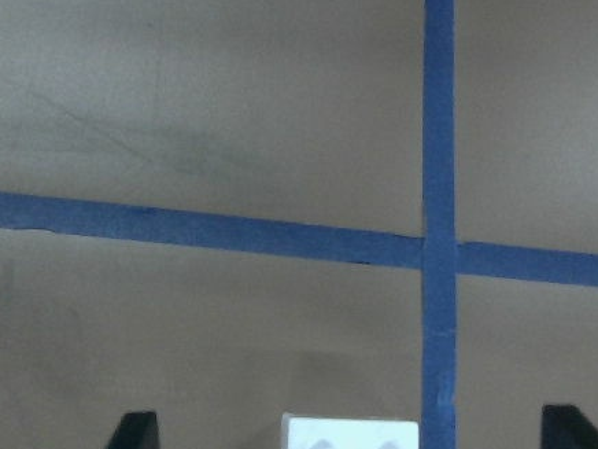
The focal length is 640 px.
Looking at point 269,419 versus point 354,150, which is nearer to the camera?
point 269,419

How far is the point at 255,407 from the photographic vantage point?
173 millimetres

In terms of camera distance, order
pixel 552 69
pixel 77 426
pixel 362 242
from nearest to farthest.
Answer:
pixel 77 426 → pixel 362 242 → pixel 552 69

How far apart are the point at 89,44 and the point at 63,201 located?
1.94 inches

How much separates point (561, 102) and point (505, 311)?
7.3 centimetres

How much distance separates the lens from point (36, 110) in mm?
184

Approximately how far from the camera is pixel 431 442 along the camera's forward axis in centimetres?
17.7

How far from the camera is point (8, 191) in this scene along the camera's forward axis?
0.178 metres

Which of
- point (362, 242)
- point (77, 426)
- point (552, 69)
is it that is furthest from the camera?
point (552, 69)

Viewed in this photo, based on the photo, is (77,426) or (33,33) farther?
(33,33)

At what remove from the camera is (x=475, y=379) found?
0.183 meters

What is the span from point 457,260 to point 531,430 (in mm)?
51

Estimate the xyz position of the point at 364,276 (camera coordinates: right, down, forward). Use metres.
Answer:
(0.019, 0.015, 0.185)

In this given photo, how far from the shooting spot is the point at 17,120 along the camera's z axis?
0.183 meters

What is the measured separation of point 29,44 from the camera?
18.9cm

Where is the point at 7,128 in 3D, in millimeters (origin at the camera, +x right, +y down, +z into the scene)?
(-84, -28, 182)

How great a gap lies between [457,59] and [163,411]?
13.9 centimetres

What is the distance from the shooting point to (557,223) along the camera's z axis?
197 millimetres

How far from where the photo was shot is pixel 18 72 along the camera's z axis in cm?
18.6

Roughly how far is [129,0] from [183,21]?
1.8 cm

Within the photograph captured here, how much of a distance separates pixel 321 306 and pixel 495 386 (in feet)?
0.178

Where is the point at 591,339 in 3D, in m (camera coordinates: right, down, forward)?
(0.086, 0.034, 0.190)
